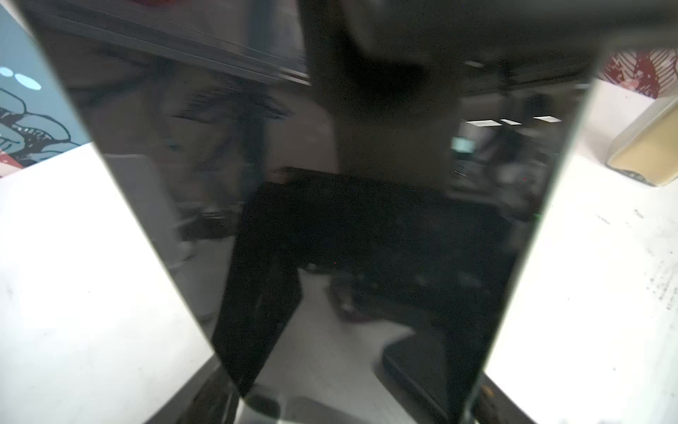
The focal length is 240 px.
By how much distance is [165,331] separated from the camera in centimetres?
14.8

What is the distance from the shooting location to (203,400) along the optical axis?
0.216ft

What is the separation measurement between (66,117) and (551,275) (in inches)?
18.58

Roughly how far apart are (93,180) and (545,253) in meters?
0.384

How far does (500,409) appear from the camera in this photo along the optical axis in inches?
2.38

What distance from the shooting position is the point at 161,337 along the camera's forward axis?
0.146 meters

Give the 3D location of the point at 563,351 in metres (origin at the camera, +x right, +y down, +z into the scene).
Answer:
(0.132, 0.079, 0.138)

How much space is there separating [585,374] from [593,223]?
11.1cm

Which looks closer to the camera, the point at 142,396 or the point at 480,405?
the point at 480,405

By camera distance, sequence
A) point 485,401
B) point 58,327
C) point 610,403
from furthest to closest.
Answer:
point 58,327 → point 610,403 → point 485,401

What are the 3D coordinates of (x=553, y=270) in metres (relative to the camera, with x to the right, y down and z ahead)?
(0.151, 0.041, 0.165)

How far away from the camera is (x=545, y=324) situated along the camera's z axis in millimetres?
146

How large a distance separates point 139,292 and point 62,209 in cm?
12.0

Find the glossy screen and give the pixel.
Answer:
(367,220)

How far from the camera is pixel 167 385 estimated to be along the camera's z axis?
13.2 centimetres

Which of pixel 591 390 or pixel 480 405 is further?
pixel 591 390

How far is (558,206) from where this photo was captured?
194mm

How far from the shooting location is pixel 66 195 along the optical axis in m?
0.211
